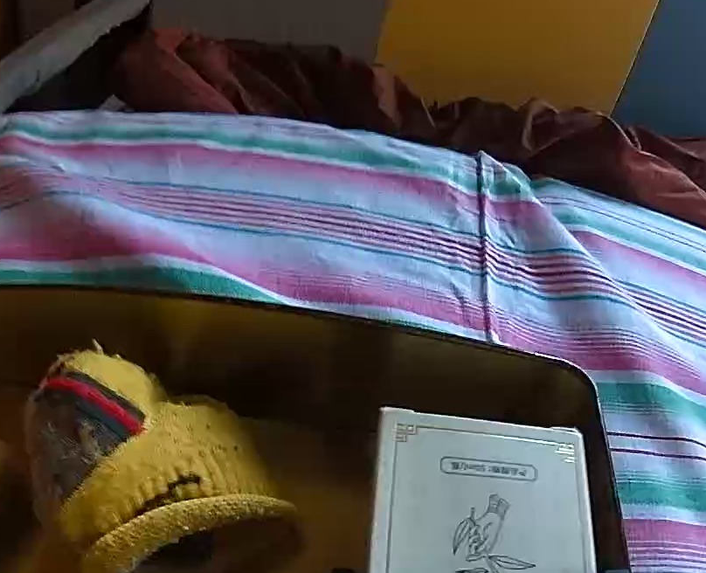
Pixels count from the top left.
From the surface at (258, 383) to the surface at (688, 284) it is 0.257 m.
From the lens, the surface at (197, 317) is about 0.151 m away.
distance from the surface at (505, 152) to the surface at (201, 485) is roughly 0.302 m
